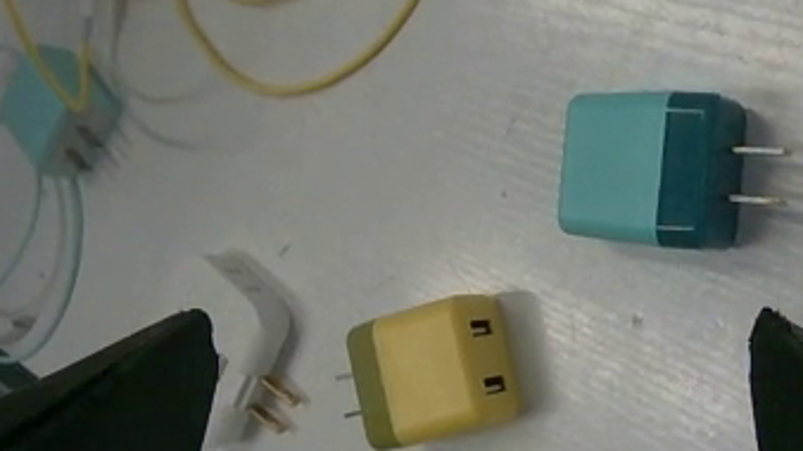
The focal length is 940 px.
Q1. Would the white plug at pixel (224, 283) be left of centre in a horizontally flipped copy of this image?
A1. no

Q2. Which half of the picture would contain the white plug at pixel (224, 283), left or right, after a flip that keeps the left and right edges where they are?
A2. left

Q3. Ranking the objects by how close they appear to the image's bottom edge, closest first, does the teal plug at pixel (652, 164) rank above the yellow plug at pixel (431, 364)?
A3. no

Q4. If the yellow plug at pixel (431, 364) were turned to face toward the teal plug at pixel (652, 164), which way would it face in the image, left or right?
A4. right

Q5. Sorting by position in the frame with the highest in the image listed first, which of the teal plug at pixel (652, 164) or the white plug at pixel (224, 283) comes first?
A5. the teal plug

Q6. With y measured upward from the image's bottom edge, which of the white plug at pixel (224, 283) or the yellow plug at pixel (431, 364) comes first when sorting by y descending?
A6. the white plug

